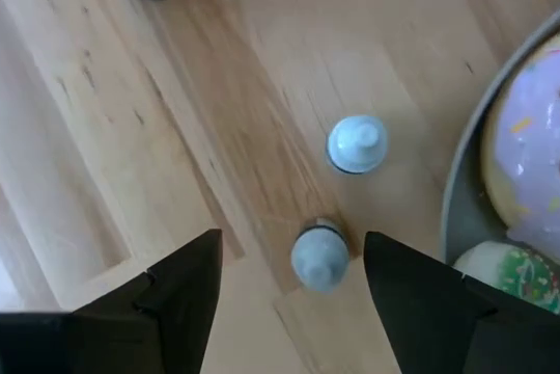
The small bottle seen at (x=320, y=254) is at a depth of 9.5cm.
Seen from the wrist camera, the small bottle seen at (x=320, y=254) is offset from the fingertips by 0.5cm right.
